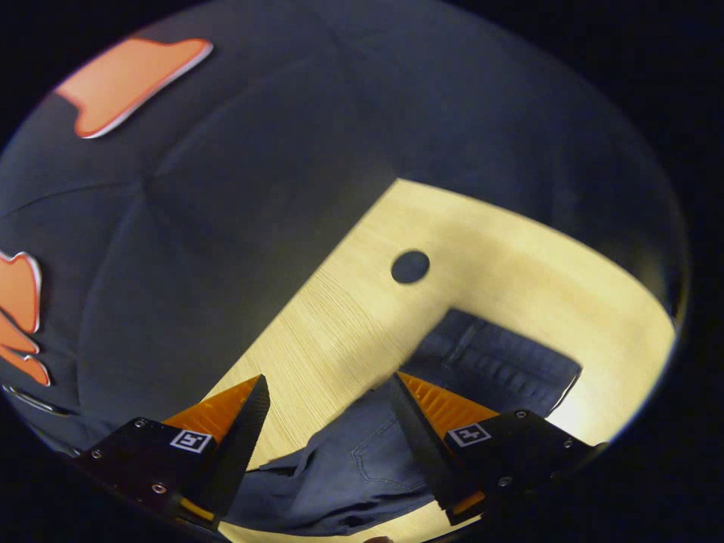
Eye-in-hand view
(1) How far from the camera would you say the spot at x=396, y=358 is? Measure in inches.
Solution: About 9.2 inches
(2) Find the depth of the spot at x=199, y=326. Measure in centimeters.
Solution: About 31.4 centimeters
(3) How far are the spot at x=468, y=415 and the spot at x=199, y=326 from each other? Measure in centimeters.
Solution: About 38.6 centimeters
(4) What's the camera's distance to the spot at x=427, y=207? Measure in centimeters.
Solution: About 33.2 centimeters
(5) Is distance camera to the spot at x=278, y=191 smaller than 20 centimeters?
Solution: Nope
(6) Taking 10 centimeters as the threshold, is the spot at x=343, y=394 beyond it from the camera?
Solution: Yep
